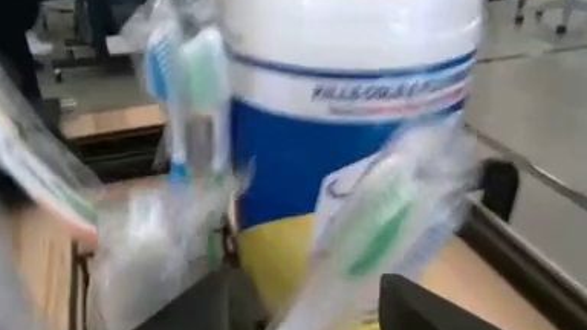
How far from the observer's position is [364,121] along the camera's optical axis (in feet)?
0.64

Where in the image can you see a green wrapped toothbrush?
(343, 298)

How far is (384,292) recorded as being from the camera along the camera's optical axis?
10.0cm

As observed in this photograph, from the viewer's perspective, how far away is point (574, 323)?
0.30 meters

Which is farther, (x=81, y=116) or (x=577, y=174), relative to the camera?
(x=577, y=174)

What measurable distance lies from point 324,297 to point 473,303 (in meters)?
0.24

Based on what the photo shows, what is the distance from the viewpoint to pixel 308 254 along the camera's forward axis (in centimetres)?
22.6

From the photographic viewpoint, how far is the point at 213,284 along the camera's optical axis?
0.310 feet

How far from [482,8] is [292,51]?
0.249ft

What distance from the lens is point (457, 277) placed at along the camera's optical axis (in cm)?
35.4

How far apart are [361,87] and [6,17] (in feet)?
2.56

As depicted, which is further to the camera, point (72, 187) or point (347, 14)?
point (72, 187)

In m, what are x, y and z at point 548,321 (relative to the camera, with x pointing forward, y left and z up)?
(0.317, -0.160, -0.099)

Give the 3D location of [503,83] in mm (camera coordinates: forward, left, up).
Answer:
(3225, -1296, 499)

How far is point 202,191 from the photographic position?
220 mm

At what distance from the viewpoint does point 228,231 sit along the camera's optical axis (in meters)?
0.24

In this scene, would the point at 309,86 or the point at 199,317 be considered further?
the point at 309,86

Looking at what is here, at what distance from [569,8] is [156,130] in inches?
184.18
